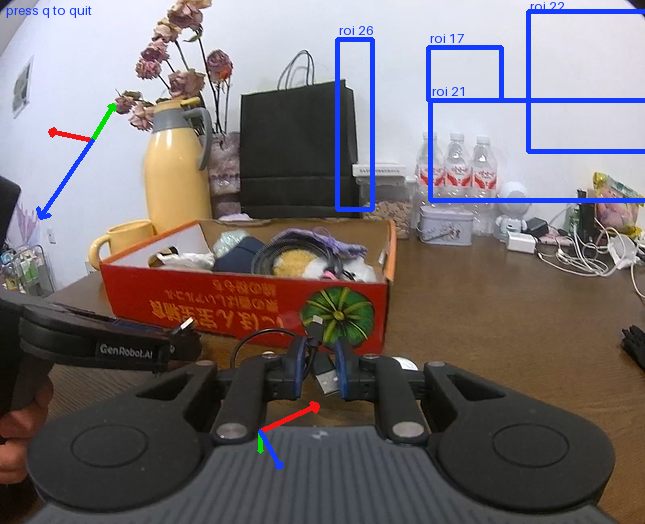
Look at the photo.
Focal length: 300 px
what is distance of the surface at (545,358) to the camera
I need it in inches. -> 8.4 inches.
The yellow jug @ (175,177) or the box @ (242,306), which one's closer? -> The box.
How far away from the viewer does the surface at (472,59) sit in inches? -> 20.0 inches.
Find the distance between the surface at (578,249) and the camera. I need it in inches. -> 16.8 inches.
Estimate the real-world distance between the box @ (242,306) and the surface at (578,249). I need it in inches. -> 23.6 inches.
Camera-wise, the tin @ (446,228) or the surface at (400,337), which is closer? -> The surface at (400,337).
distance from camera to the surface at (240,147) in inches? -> 24.6 inches.
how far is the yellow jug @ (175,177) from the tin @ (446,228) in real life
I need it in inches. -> 20.8 inches.
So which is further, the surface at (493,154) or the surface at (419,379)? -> The surface at (493,154).
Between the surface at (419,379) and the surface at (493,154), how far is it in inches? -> 25.4 inches.
